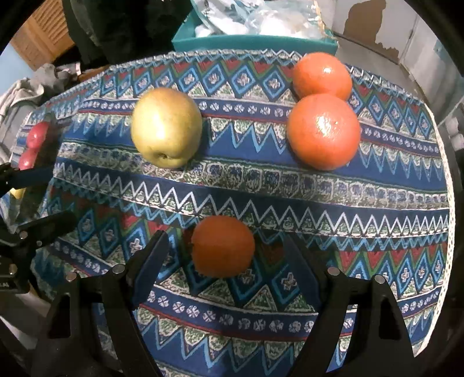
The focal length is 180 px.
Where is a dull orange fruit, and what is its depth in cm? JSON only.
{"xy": [223, 251], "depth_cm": 10.8}
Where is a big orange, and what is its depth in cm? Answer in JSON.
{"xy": [322, 126], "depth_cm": 11.4}
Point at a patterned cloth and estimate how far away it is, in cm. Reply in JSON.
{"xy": [356, 211], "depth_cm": 13.6}
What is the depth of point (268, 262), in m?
0.14
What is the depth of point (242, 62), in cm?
18.3
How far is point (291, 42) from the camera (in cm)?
24.2
